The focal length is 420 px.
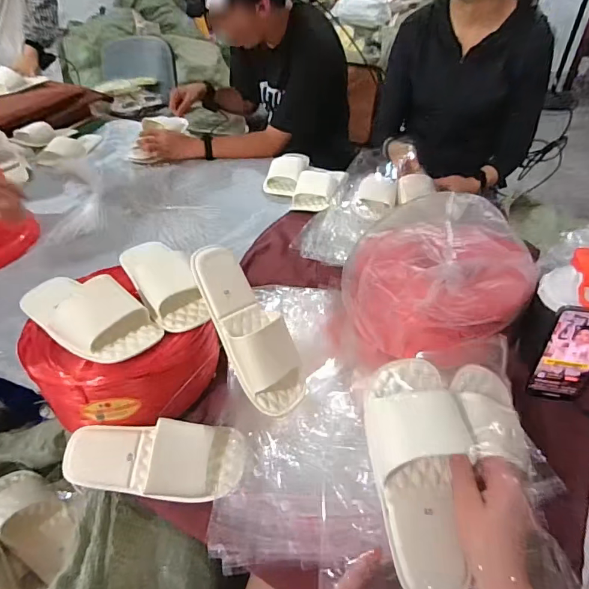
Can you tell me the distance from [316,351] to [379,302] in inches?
5.21

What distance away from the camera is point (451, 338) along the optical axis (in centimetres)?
63.6

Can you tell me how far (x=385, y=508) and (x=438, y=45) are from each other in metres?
1.21

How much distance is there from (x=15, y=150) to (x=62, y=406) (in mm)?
1054

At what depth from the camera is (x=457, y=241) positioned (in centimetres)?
69.8

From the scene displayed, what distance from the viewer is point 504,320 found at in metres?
0.62

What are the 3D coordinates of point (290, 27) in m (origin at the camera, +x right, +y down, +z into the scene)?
(-0.010, -0.835, 1.440)

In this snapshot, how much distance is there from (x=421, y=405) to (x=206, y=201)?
0.96 metres

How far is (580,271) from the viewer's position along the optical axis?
58.4 centimetres

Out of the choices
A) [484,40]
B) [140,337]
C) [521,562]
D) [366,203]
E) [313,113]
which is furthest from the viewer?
[313,113]

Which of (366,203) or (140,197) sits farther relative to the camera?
(140,197)

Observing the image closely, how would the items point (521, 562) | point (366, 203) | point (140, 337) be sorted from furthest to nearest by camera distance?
point (366, 203) > point (140, 337) > point (521, 562)

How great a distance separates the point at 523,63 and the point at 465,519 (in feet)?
3.94

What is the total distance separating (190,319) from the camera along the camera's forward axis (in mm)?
617

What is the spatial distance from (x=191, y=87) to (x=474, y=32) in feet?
3.17

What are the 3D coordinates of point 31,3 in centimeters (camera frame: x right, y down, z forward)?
(-103.8, -113.3, 181.8)

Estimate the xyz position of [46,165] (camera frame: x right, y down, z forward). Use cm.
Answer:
(-78.3, -39.4, 140.2)

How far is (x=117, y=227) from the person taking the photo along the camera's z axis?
1.09m

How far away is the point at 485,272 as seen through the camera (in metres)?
0.60

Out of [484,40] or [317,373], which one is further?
[484,40]

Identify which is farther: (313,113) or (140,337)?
(313,113)

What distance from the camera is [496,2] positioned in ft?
3.55

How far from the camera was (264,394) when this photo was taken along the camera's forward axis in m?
0.59
